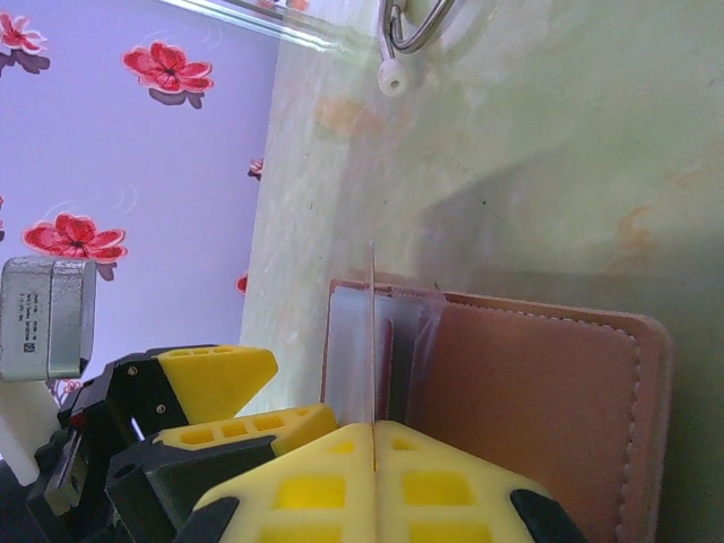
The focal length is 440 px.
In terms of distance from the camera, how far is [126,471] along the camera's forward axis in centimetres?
12.9

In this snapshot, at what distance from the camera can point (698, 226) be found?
67 mm

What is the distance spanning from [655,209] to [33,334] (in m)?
0.183

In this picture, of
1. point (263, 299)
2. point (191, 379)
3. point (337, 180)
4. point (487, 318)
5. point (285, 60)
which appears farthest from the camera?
point (285, 60)

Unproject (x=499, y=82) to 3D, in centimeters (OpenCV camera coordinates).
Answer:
(3.7, -5.2, 12.0)

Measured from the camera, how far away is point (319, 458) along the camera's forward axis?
0.075 meters

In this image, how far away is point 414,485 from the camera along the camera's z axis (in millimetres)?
70

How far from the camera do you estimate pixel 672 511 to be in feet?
0.215

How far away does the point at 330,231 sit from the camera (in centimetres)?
25.1

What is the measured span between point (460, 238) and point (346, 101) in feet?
0.539

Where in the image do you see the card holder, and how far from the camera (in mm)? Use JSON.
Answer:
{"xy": [532, 385], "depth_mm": 86}

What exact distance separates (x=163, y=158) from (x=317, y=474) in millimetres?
649

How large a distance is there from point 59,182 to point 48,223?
0.056m

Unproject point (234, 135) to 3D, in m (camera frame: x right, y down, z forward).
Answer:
(-0.197, -0.207, 0.662)

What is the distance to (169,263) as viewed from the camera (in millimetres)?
623

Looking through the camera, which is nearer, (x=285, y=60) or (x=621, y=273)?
(x=621, y=273)

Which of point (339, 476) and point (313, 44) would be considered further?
point (313, 44)

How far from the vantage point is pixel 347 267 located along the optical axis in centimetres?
21.8
